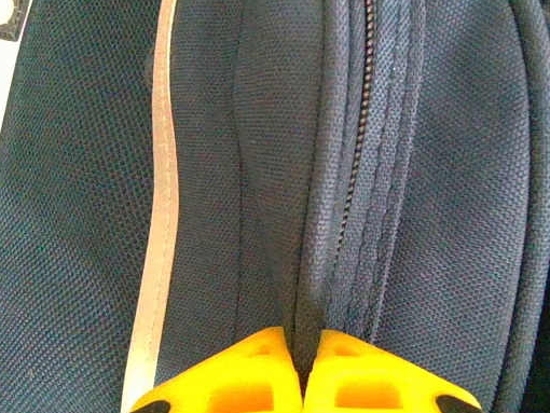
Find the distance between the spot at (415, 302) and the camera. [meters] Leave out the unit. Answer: 0.089
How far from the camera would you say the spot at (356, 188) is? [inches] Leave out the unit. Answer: 3.1
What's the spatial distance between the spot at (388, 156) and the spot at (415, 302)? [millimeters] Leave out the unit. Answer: 32
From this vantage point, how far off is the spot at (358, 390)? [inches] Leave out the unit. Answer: 2.8
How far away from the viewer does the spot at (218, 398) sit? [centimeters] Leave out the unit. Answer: 7.0
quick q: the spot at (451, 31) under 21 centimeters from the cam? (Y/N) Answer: Y.
